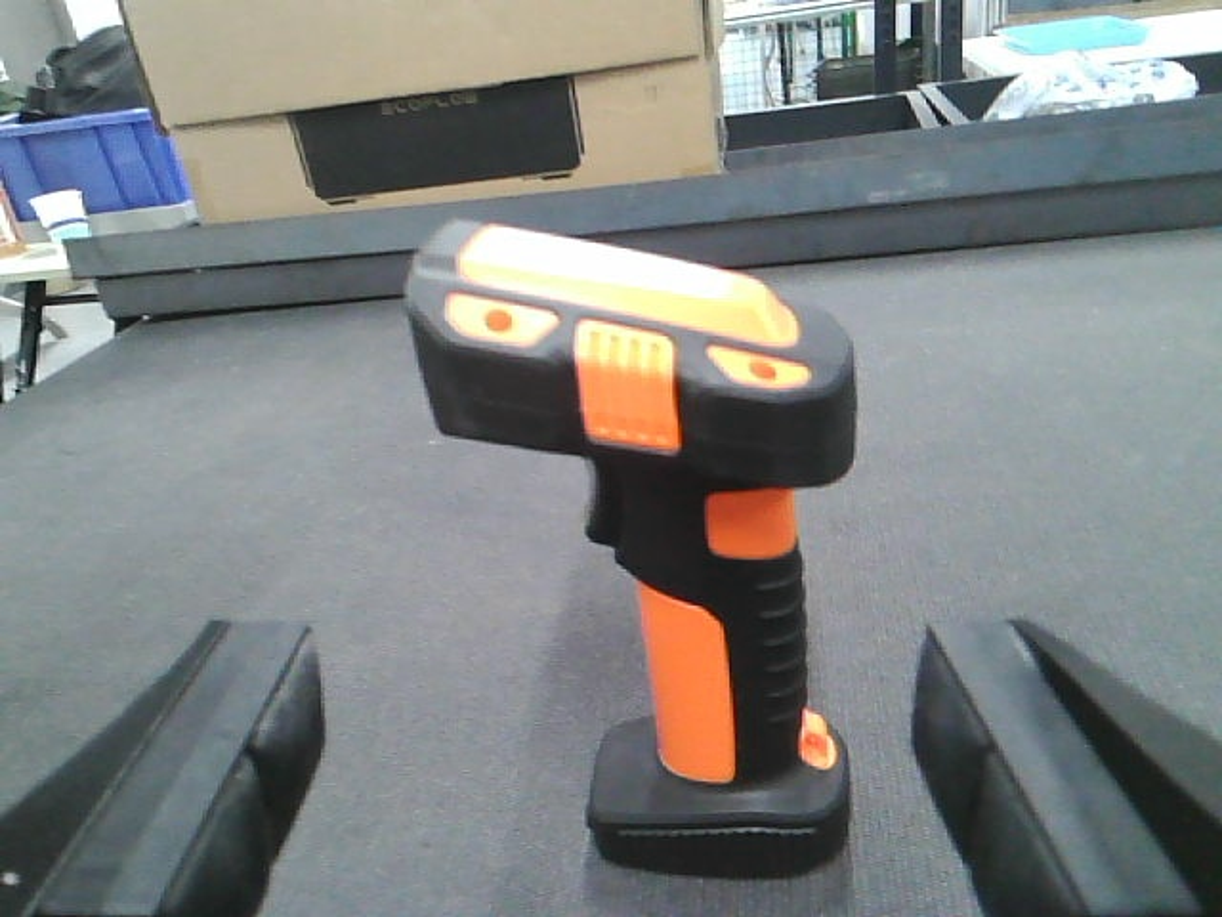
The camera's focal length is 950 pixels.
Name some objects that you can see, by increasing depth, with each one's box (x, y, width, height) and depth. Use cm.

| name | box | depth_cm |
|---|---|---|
| orange black handheld scanner | [407, 222, 448, 653] | 20.5 |
| brown cardboard box | [174, 57, 546, 165] | 78.6 |
| brown cardboard box | [122, 0, 598, 128] | 79.5 |
| clear plastic bag | [983, 53, 216, 67] | 143.7 |
| white paper cup | [29, 189, 61, 52] | 151.9 |
| blue plastic crate | [0, 109, 191, 111] | 155.8 |
| black plastic bag | [21, 25, 128, 95] | 159.5 |

